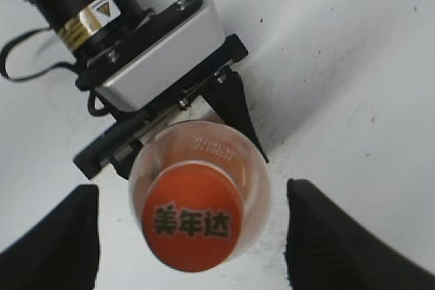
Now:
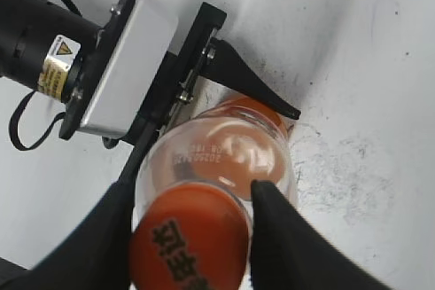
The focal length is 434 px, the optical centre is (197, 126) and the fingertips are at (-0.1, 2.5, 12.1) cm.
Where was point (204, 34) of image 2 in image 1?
[222, 60]
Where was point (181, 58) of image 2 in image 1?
[196, 70]
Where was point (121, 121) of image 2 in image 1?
[138, 99]
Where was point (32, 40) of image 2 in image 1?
out of view
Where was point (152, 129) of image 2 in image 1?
[144, 117]
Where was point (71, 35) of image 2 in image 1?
out of view
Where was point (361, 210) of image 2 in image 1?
[281, 265]
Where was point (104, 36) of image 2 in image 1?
[155, 19]
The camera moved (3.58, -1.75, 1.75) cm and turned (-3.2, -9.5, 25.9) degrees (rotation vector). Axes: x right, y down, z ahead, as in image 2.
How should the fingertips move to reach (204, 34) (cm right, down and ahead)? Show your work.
Match in image 1: (222, 60)
Lens distortion: small
With the camera's turn undone = (222, 60) rotated by (3.2, 9.5, -25.9) degrees = (256, 14)
Disparity in x = 256 - 204 = 52 px
Pixels from centre = 256 - 197 = 59 px
Depth = (focal length × move right - pixels from centre × move ahead) / disparity = (434 × 3.58 - 59 × 1.75) / 52 = (1553.72 - 103.25) / 52 = 1450.47 / 52 = 27.9 cm
Right of the camera = (x - centre x) × depth / focal length = (204 - 197) × 27.9 / 434 = 0.4 cm
Down from the camera = (y - centre y) × depth / focal length = (34 - 126) × 27.9 / 434 = -5.9 cm
From the fingertips = (right, down, depth) - fingertips = (0.4, -5.9, 27.9) - (-0.1, 2.5, 12.1) = (0.5, -8.4, 15.8) cm
Is that point where the fingertips would close? no
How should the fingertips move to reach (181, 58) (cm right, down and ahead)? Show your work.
Match in image 1: (196, 70)
Lens distortion: small
With the camera's turn undone = (196, 70) rotated by (3.2, 9.5, -25.9) degrees = (236, 35)
Disparity in x = 236 - 181 = 55 px
Pixels from centre = 236 - 197 = 39 px
Depth = (focal length × move right - pixels from centre × move ahead) / disparity = (434 × 3.58 - 39 × 1.75) / 55 = (1553.72 - 68.25) / 55 = 1485.47 / 55 = 27.0 cm
Right of the camera = (x - centre x) × depth / focal length = (181 - 197) × 27.0 / 434 = -1.0 cm
Down from the camera = (y - centre y) × depth / focal length = (58 - 126) × 27.0 / 434 = -4.2 cm
From the fingertips = (right, down, depth) - fingertips = (-1.0, -4.2, 27.0) - (-0.1, 2.5, 12.1) = (-0.9, -6.7, 14.9) cm
Is that point where the fingertips would close? no
